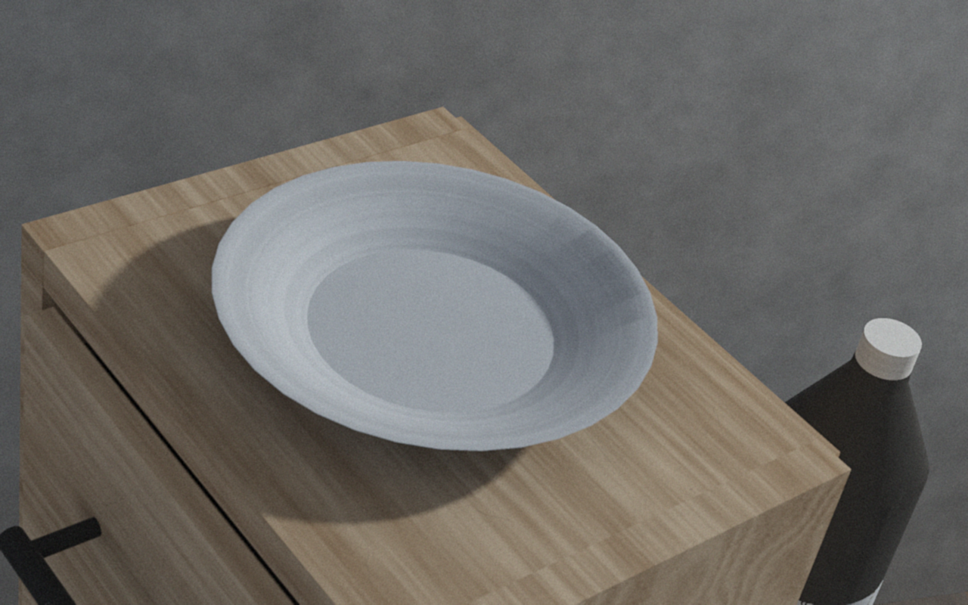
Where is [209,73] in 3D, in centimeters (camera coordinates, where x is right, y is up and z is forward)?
(-16.7, 13.9, 112.3)

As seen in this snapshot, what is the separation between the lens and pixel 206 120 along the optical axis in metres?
1.145

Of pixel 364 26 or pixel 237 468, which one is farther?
pixel 364 26

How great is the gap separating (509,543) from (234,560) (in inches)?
3.60

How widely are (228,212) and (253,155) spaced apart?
1.496 feet

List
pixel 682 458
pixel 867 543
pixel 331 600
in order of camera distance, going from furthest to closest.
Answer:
1. pixel 867 543
2. pixel 682 458
3. pixel 331 600

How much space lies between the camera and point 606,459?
25.55 inches

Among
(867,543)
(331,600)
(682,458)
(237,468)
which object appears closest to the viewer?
(331,600)

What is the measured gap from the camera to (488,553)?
0.605m

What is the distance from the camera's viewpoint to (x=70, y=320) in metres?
0.685

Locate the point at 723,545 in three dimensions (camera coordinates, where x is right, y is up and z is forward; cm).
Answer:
(8.3, -8.4, 63.7)

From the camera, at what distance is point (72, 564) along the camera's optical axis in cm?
72.3

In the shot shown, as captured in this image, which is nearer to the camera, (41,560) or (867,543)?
(41,560)

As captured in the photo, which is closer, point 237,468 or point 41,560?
point 237,468

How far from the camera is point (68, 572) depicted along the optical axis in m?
0.730

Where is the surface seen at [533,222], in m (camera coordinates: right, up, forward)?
(0.019, 0.031, 0.724)

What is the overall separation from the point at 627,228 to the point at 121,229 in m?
0.657

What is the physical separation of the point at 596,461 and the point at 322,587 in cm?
11.7

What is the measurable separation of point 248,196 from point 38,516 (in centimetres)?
15.4

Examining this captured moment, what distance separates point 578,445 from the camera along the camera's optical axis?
2.141 feet

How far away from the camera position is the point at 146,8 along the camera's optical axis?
3.545ft

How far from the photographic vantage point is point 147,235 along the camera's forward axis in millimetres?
704

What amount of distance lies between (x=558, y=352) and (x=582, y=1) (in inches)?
21.08
